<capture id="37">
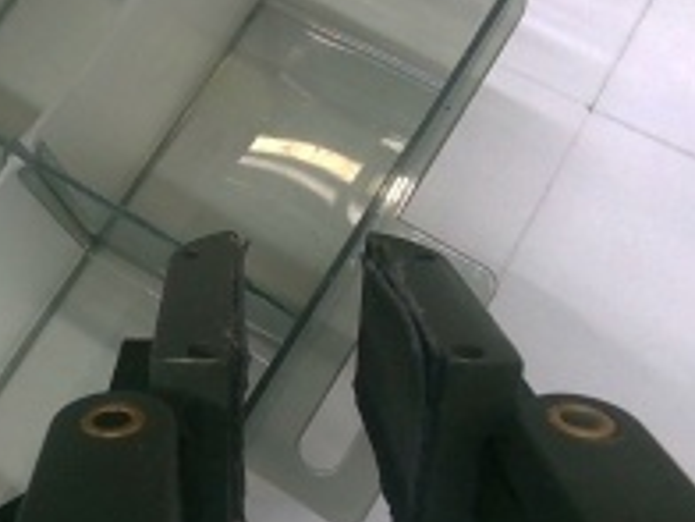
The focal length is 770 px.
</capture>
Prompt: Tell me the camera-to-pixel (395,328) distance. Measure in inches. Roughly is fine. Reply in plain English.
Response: Looks like 3 in.

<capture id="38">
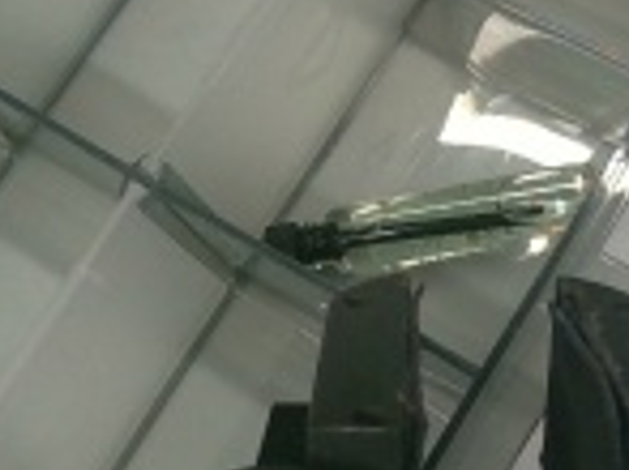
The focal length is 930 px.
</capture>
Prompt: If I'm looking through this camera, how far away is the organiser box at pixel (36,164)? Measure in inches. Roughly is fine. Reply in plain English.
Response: That's 7 in.

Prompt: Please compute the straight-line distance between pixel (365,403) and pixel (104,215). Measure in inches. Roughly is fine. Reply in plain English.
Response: That's roughly 4 in.

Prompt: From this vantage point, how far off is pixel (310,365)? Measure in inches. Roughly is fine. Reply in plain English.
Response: Depth: 6 in.

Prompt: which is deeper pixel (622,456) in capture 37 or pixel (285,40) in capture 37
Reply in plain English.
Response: Pixel (285,40) in capture 37, it's more distant.

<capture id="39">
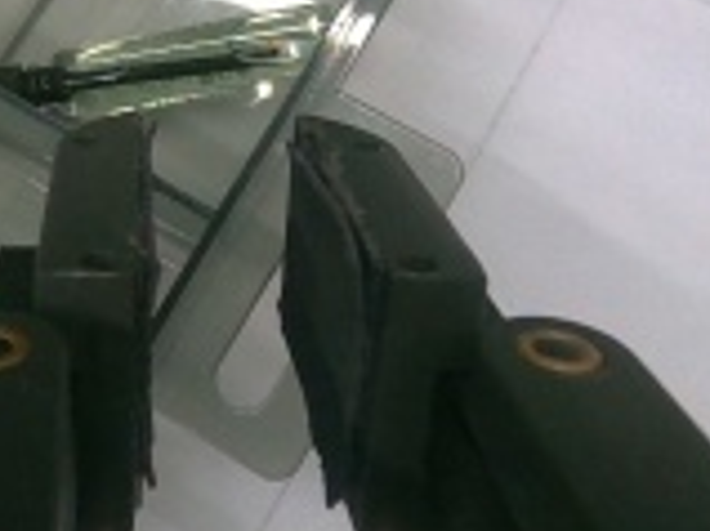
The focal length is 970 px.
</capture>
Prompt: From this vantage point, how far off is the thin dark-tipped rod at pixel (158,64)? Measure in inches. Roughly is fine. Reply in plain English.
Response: It's 6 in away.

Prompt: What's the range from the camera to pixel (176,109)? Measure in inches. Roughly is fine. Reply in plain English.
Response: 6 in or so.

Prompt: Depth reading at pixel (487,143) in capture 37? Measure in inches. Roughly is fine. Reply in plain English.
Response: Pixel (487,143) in capture 37 sits about 6 in away.

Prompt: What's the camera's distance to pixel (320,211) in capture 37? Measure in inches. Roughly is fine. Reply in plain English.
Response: Roughly 6 in from the viewpoint.

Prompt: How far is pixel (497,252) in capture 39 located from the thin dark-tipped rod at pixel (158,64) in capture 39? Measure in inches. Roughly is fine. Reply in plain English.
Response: Somewhere around 2 in.

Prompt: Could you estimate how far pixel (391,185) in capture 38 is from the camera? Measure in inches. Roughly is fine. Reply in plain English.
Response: About 6 in from the camera.

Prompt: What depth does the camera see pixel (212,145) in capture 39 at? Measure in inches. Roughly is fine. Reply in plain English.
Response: Close to 6 in.

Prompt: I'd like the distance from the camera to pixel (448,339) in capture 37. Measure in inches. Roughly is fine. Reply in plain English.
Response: Around 3 in.

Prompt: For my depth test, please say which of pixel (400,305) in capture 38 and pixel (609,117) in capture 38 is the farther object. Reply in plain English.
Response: I think pixel (609,117) in capture 38.

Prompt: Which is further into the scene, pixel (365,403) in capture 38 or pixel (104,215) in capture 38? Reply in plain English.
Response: It would be pixel (104,215) in capture 38.

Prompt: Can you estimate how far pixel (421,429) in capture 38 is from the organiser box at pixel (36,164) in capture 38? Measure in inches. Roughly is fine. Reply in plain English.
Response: ~4 in

